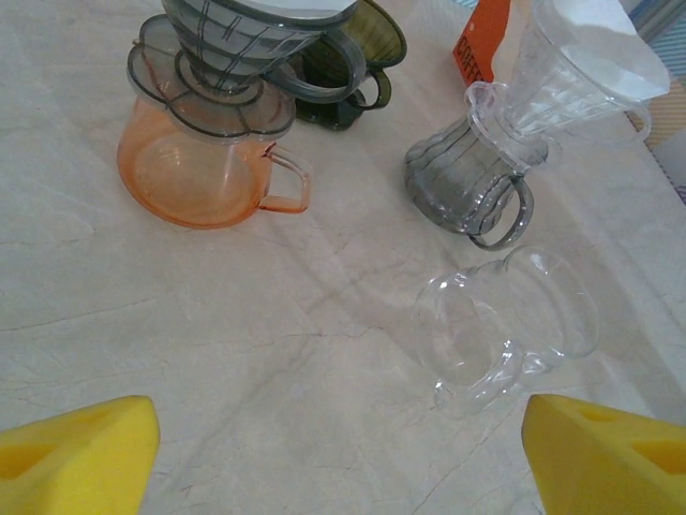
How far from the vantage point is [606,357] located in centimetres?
40.5

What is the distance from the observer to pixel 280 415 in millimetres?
253

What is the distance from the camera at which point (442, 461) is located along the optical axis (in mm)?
282

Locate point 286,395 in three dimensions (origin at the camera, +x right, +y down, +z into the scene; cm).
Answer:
(-3.1, 8.4, 26.1)

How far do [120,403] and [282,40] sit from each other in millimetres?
159

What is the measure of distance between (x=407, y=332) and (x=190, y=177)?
7.81 inches

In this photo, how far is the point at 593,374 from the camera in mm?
386

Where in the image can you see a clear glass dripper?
(504, 333)

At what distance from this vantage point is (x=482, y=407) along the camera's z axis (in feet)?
1.04

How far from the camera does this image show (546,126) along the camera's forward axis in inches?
12.08

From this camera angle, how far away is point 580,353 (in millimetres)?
388

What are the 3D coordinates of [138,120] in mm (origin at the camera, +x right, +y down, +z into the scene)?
(-135, -94, 285)

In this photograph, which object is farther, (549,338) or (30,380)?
(549,338)

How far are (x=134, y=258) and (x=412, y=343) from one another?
203mm

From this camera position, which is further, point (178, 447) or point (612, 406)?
point (612, 406)

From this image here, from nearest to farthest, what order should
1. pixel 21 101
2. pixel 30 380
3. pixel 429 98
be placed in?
pixel 30 380 < pixel 21 101 < pixel 429 98

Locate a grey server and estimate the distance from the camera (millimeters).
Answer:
[466, 182], 351 millimeters

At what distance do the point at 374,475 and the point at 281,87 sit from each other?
0.763 feet

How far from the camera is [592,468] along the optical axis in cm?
7.0
